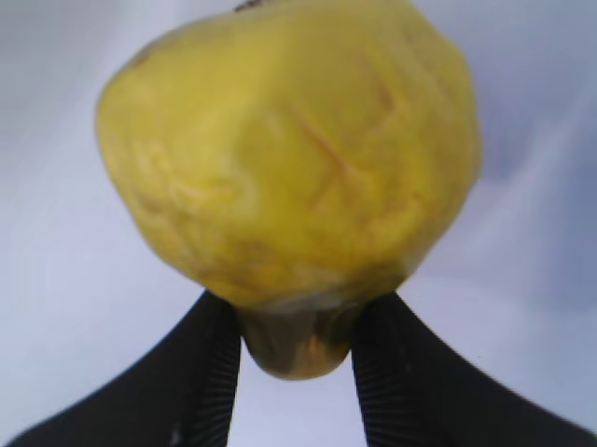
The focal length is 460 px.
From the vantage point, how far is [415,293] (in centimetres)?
16.3

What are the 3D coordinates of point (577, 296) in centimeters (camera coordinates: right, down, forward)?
(9.4, 3.1, 15.7)

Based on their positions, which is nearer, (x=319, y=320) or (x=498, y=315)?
(x=319, y=320)

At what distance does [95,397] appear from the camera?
0.221 feet

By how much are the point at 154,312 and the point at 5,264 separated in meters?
0.061

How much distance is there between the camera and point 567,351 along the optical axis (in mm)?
161

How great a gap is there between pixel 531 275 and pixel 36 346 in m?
0.186

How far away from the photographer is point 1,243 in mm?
175

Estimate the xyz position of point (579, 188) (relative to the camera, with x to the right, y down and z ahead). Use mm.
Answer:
(91, -6, 151)

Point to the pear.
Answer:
(290, 178)

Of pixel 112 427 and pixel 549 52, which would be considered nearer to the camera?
pixel 112 427

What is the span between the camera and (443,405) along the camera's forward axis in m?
0.064

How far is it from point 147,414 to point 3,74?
6.01 inches

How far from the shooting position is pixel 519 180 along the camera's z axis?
15.2cm

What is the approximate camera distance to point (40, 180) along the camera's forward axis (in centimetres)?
17.0

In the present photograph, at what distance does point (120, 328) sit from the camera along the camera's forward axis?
17.6cm

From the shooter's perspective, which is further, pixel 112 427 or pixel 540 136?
pixel 540 136

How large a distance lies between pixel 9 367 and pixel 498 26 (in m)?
0.218
